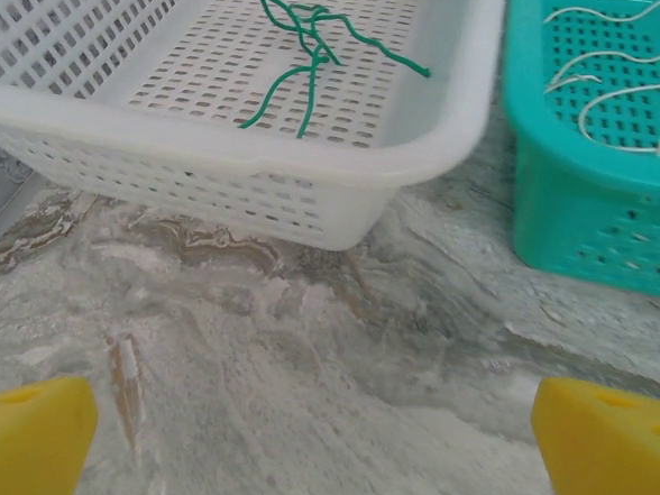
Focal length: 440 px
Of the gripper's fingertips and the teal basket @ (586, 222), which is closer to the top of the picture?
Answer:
the teal basket @ (586, 222)
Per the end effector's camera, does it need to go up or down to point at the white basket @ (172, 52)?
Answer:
up
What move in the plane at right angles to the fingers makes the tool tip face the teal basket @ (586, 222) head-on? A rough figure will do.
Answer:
10cm to the right / 1cm up
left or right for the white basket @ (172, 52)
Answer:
left
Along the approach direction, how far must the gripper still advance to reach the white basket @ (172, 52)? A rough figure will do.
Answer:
30cm
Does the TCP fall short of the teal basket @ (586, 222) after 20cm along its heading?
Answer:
no
